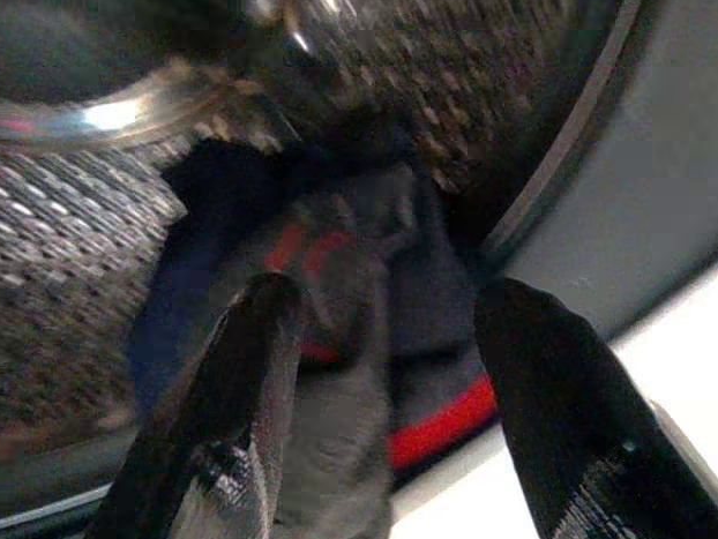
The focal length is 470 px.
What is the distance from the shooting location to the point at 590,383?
63 millimetres

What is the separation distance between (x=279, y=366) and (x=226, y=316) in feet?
0.040

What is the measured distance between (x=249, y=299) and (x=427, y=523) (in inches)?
5.86

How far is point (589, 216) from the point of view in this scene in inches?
6.43

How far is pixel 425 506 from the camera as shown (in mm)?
178

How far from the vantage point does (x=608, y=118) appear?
0.150 m

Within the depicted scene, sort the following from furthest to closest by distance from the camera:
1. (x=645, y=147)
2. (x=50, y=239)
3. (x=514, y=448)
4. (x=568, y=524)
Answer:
(x=50, y=239), (x=645, y=147), (x=514, y=448), (x=568, y=524)

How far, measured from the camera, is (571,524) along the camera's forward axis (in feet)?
0.205

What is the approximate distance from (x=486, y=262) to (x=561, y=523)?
0.429 ft

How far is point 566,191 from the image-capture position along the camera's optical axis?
0.537 ft

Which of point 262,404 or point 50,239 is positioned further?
point 50,239

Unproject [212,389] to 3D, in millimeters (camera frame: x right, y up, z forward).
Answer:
(-20, -16, 63)

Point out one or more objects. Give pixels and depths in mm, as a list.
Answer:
- perforated steel drum [57,224]: 373 mm

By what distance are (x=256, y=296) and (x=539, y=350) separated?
1.90 inches

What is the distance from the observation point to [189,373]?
6.5cm

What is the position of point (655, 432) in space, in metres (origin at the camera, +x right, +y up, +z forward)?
(0.036, -0.020, 0.057)

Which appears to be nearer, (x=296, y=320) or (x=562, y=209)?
(x=296, y=320)

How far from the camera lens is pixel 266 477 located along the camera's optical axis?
0.217ft
